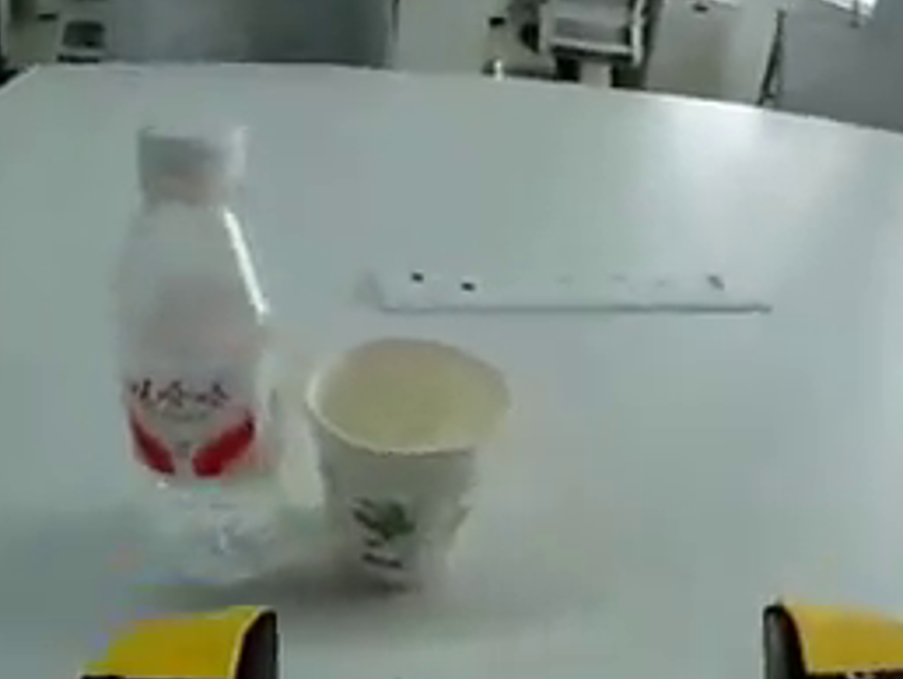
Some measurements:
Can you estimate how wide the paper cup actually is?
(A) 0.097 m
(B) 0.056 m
(B)
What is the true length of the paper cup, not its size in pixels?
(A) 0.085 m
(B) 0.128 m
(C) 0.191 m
(A)
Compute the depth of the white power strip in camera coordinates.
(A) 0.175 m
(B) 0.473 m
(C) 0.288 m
(B)
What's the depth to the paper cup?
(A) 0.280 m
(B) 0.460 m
(A)
